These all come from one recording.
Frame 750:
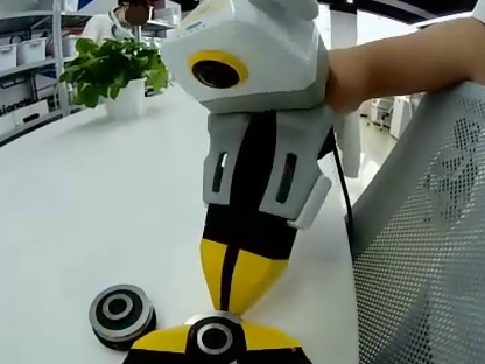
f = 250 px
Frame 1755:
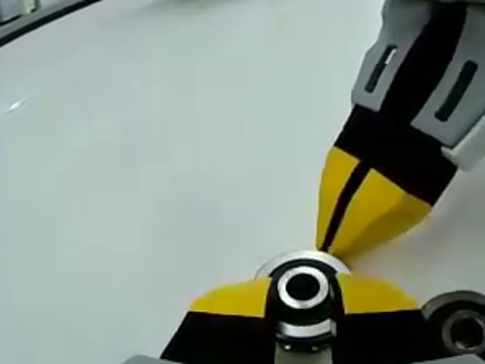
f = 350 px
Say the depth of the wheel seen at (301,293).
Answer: ~13.4 centimeters
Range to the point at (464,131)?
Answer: ~10.2 centimeters
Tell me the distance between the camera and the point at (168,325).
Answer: ~14.7 centimeters
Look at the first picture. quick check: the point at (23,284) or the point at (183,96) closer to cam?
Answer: the point at (23,284)
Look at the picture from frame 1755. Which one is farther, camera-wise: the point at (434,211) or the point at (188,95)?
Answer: the point at (188,95)
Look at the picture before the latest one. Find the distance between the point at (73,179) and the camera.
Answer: ~32.8 centimeters
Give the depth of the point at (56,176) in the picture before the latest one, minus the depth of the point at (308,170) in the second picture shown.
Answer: 13.3 centimeters
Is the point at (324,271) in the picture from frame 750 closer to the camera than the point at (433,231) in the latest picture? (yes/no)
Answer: no
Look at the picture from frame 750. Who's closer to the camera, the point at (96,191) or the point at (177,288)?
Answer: the point at (177,288)
